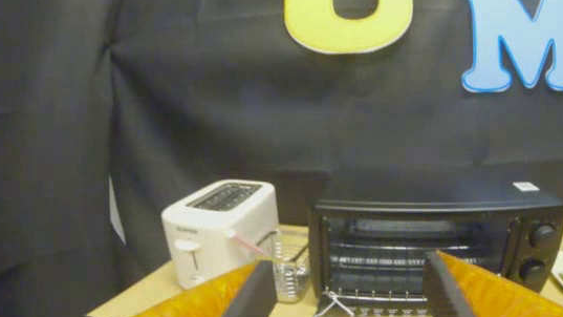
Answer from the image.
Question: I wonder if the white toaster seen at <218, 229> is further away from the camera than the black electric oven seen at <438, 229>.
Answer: no

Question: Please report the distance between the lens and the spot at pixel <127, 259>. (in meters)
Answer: 0.932

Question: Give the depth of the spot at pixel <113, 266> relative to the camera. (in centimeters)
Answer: 84.7

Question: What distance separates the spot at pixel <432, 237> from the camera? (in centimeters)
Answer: 58.1

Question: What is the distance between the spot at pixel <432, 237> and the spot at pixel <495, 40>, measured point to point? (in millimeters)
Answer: 514

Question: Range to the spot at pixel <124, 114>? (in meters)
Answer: 0.887

